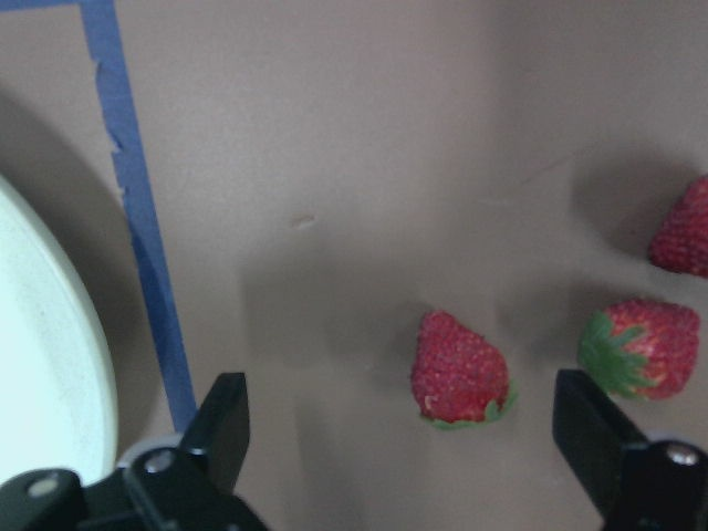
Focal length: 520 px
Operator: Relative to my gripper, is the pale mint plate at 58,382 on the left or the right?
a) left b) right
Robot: a)
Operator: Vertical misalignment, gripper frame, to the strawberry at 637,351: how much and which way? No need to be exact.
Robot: up by 16mm
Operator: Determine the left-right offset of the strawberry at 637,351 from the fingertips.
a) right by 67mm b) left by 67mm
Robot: a)
